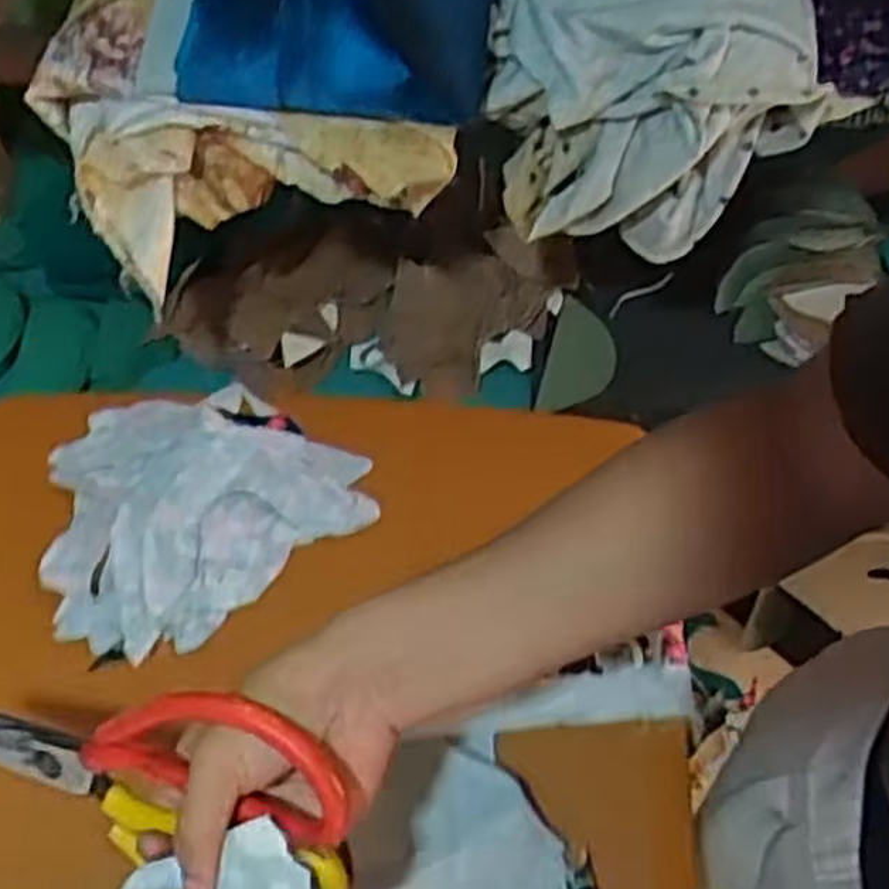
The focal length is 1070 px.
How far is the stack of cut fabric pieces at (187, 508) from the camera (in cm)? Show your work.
Opposite edges: (69, 520), (378, 520)
True span ≈ 19.6 cm
Span in pixels = 378 - 69 = 309 px
Depth = focal length * true span / span in pixels = 1070 * 19.6 / 309 = 67.9 cm
